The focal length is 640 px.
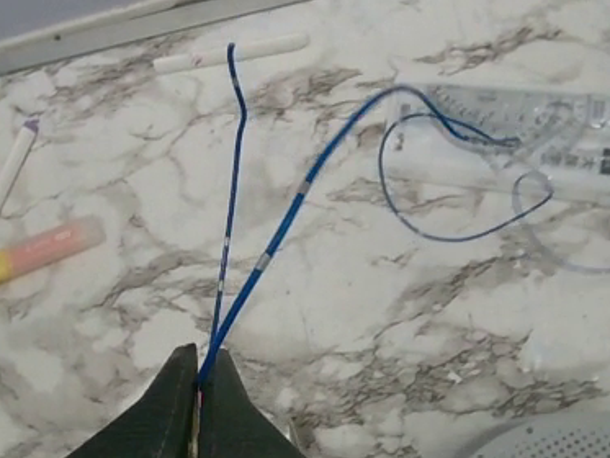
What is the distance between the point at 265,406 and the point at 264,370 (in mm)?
25

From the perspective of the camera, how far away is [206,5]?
1.778 feet

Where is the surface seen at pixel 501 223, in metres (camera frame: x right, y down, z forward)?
(0.133, -0.003, 0.456)

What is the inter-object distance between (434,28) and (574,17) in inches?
3.83

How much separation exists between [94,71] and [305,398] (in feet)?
1.053

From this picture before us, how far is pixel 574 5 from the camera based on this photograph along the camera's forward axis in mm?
497

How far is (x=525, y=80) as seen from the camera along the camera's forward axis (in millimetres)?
484

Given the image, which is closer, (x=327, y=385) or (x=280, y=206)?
(x=327, y=385)

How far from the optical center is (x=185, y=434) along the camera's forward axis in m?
0.090

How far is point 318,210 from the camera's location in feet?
1.557

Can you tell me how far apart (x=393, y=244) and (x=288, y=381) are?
0.121 m

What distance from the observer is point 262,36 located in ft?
1.711

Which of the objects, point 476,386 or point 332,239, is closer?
point 476,386

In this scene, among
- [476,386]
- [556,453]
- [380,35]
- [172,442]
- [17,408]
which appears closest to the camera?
[172,442]

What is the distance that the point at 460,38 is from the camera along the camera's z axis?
500mm

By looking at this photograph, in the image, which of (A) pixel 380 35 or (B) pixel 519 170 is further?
(A) pixel 380 35

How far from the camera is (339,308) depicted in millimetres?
452

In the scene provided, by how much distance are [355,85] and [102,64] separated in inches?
8.38

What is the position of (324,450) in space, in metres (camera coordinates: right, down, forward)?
(0.013, 0.149, 0.425)

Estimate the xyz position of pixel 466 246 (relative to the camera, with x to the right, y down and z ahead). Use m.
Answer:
(0.110, 0.012, 0.455)

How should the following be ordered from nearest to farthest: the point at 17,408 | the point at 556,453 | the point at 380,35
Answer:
the point at 556,453 → the point at 17,408 → the point at 380,35

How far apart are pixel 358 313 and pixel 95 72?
29.7 centimetres

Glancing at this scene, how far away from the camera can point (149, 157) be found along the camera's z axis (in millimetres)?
503
